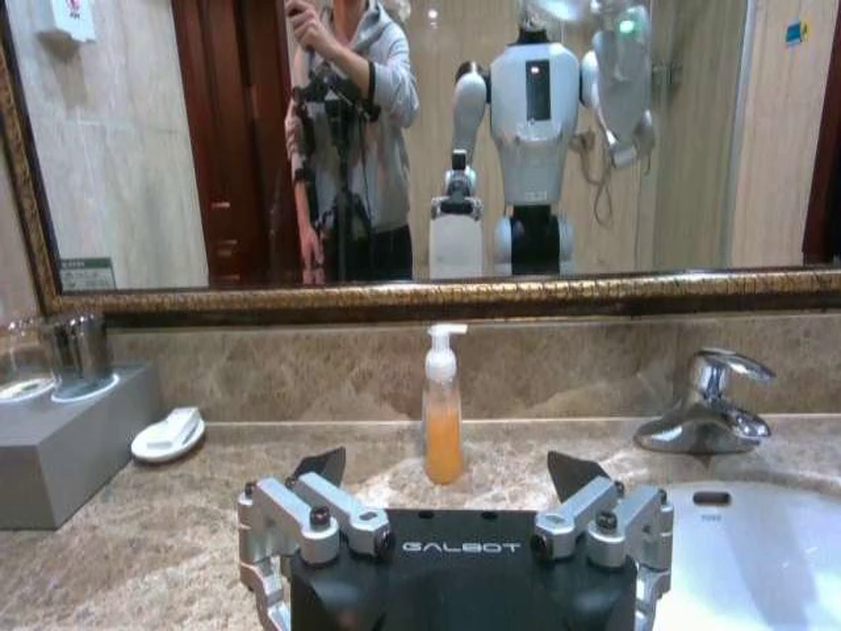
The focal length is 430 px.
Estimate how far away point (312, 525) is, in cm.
11.6
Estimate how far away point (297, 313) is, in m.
0.587
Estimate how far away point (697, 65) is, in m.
2.165
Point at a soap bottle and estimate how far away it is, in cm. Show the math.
Location: (443, 408)
Opposite edges: (422, 403), (460, 404)
Apparent size = √((460 - 422)² + (404 - 403)²) = 38 px
Actual size ≈ 4.4 cm
Distance from the camera = focal length × actual size / apparent size = 430 × 4.4 / 38 = 49.8 cm
